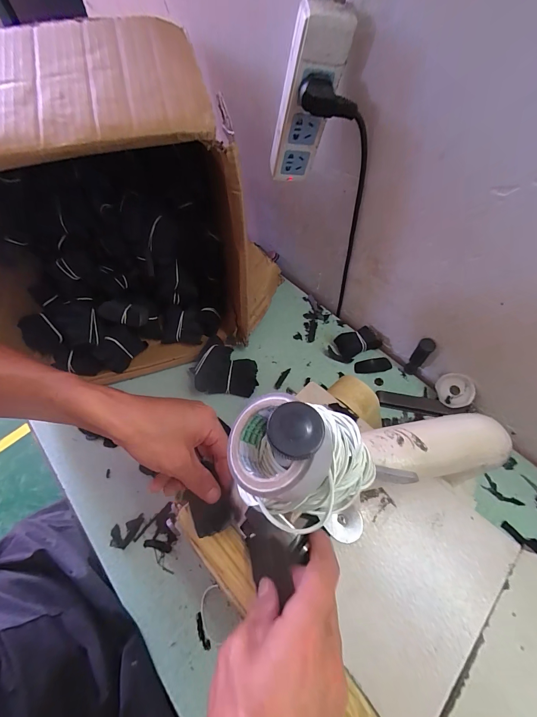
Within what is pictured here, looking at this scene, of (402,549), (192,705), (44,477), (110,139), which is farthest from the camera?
(44,477)

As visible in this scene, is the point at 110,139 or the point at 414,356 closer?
the point at 110,139

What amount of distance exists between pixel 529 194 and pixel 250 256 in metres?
0.372

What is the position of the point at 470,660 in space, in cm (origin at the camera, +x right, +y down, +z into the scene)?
(16.0, 23.9, 24.2)

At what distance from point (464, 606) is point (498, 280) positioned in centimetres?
32.4

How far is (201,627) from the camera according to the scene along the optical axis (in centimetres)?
36.6

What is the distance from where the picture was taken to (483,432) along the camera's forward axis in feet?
0.748

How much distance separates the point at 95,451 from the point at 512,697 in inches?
20.82

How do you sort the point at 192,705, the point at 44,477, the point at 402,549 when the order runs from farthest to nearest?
the point at 44,477 > the point at 192,705 > the point at 402,549

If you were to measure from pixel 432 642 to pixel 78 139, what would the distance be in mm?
501

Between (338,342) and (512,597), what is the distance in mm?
383

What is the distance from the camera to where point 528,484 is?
0.438 metres

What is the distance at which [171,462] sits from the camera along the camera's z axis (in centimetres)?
25.5

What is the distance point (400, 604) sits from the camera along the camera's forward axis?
0.260 metres

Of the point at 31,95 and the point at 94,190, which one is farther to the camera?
the point at 94,190

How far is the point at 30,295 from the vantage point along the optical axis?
1.794 feet

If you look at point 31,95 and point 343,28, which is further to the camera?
point 343,28

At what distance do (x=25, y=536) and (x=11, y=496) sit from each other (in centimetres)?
111.9

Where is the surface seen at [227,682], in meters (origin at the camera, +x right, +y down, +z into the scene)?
(-0.023, 0.185, 0.174)

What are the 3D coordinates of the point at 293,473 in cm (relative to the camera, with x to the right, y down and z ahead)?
(1.0, 4.7, 12.5)

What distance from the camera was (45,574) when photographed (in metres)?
0.380

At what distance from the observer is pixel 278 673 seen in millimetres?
171

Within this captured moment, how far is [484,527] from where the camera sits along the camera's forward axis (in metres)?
0.288
